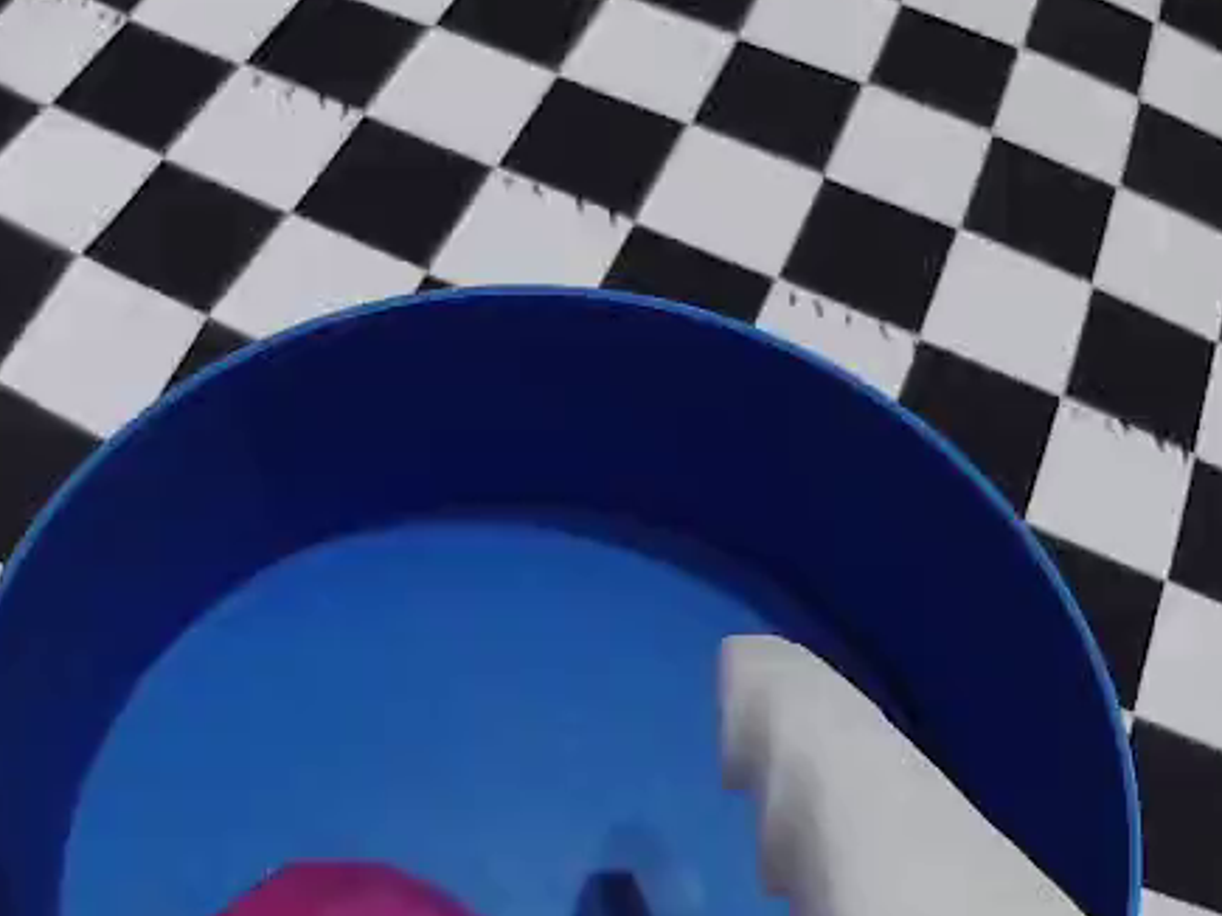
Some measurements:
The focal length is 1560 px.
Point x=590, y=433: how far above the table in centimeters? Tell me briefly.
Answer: It's 1.6 cm up.
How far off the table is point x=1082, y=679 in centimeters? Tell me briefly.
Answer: Its height is 3.8 cm.
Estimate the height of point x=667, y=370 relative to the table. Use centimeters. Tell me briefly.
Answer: It's 3.0 cm up.
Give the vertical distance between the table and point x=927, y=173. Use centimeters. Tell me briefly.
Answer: Its height is 0.0 cm.
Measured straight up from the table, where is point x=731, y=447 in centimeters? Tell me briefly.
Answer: It's 2.1 cm up.
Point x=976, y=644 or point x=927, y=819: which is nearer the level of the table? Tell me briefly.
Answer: It's point x=976, y=644.
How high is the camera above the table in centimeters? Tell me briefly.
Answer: It's 15.3 cm up.
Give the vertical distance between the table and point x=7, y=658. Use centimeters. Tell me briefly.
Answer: It's 3.2 cm up.
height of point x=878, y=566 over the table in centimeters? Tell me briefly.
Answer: Its height is 1.7 cm.
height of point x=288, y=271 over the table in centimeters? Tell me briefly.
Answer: Its height is 0.0 cm.
